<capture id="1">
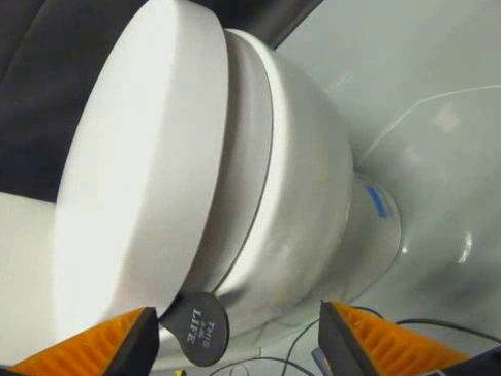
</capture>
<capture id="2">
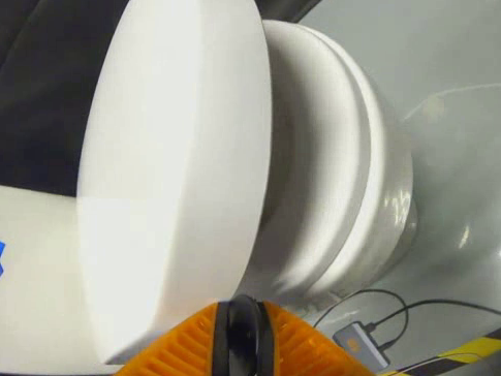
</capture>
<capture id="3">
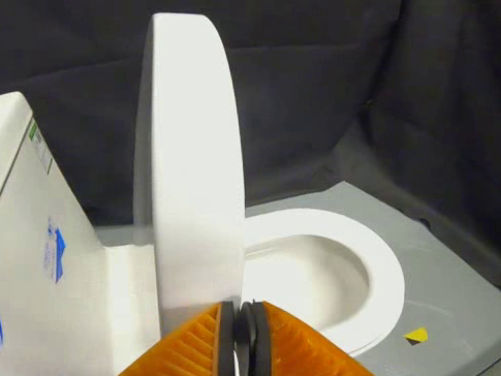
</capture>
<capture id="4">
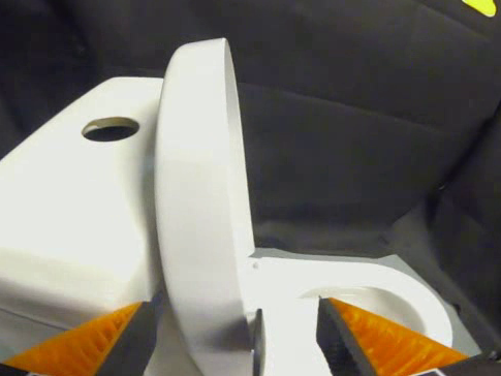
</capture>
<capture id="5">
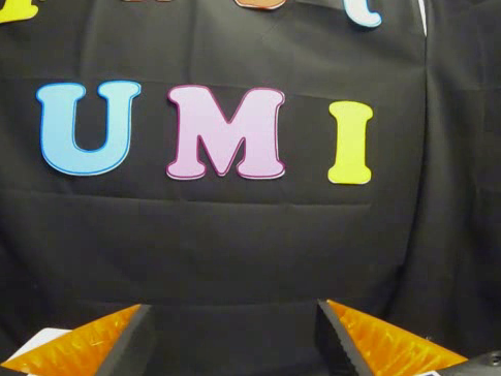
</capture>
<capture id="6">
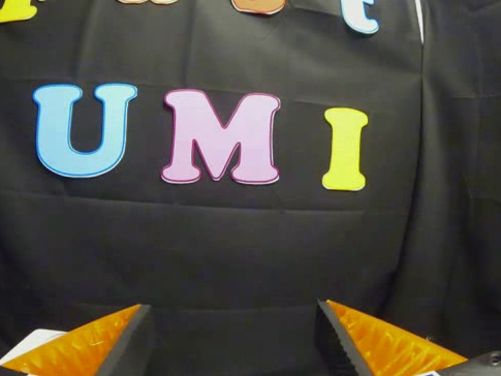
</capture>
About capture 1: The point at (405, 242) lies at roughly 49.1 centimeters from the camera.
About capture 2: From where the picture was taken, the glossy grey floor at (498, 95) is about 43.8 centimeters away.
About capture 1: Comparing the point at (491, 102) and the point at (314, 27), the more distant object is the point at (314, 27).
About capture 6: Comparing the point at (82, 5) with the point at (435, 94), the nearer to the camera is the point at (82, 5).
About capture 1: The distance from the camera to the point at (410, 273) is 46.9 centimeters.
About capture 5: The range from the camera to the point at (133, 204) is 91.9 centimeters.
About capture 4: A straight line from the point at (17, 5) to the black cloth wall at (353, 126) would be 94.4 centimeters long.
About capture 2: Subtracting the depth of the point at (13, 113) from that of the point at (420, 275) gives -16.8 centimeters.
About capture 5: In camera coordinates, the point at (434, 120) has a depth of 110.8 centimeters.
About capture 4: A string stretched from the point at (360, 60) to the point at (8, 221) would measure 83.5 centimeters.
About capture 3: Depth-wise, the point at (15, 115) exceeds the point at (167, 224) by 18.7 centimeters.
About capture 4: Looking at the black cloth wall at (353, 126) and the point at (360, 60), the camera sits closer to the point at (360, 60).
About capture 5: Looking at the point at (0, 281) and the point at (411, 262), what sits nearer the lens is the point at (0, 281).
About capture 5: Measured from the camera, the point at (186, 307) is 97.3 centimeters away.
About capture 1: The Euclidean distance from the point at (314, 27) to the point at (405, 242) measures 61.9 centimeters.
